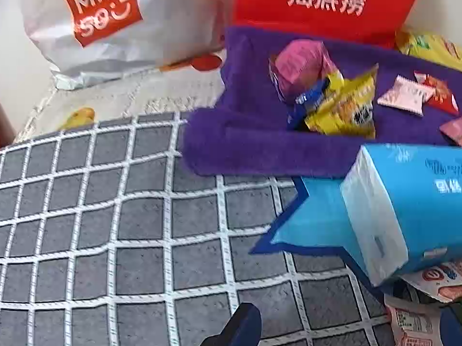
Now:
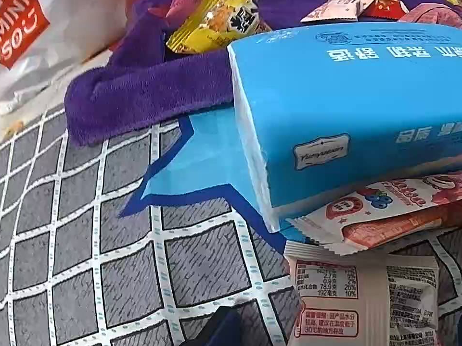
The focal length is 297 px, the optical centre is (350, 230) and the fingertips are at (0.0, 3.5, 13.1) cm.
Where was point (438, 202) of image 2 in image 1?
out of view
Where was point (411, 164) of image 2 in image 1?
out of view
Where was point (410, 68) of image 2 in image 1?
out of view
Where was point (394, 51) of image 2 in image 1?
out of view
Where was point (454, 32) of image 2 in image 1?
out of view
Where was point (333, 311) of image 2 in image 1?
[420, 339]
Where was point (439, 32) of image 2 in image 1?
out of view
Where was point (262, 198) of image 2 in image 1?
[375, 265]
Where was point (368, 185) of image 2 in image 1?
[442, 263]
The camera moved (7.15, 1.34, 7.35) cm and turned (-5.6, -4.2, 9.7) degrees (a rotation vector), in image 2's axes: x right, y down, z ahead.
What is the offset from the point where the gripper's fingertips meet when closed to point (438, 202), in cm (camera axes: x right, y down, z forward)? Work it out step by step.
In image 1: out of view, so can't triangulate
Estimated depth ≈ 11.7 cm
Right of the camera ≈ 3.6 cm
Down from the camera ≈ -1.2 cm
From the fingertips = (right, down, depth) − fingertips = (3.6, -1.2, 11.7) − (0.0, 3.5, 13.1) = (3.6, -4.7, -1.4) cm
Between the fingers? no
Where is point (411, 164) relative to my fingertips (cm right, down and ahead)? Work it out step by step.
In image 1: out of view, so can't triangulate
Estimated depth ≈ 12.3 cm
Right of the camera ≈ 2.6 cm
Down from the camera ≈ -2.9 cm
From the fingertips = (right, down, depth) − fingertips = (2.6, -2.9, 12.3) − (0.0, 3.5, 13.1) = (2.6, -6.4, -0.8) cm
Between the fingers? no
